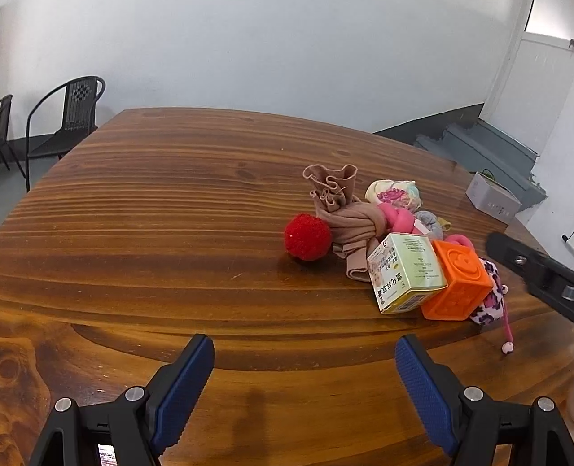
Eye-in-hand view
Estimate the true distance between the spot at x=497, y=111 and the spot at x=111, y=453. -> Approx. 2.416 m.
For this image, determine the depth of the spot at x=111, y=453. -> Approx. 0.091 m.
Checking: how far is the spot at x=497, y=111 from my camera right now? -> Approx. 1.488 m.
I'd like the distance from the camera to the spot at x=202, y=446. -> Approx. 0.111 m.
What's the depth to the spot at x=491, y=313? -> Approx. 0.198 m.
Is the spot at x=195, y=243 more than 0.1 m from where the picture was taken? -> Yes.
Tell me which of the spot at x=335, y=356 and the spot at x=340, y=225 sits nearer to the lens. -> The spot at x=335, y=356.
